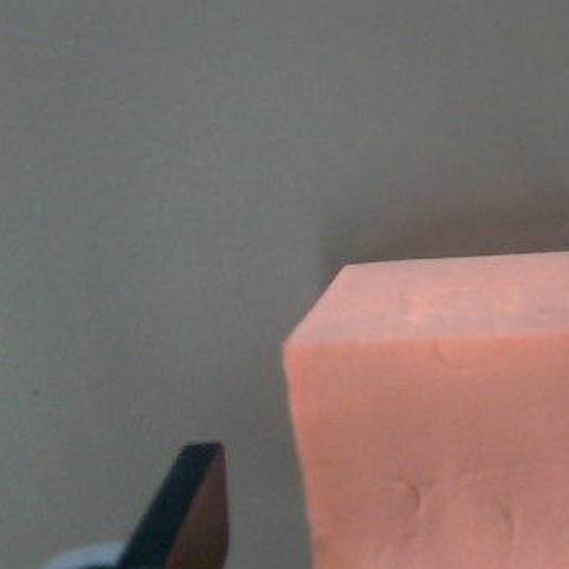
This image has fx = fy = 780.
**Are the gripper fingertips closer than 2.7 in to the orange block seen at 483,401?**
yes

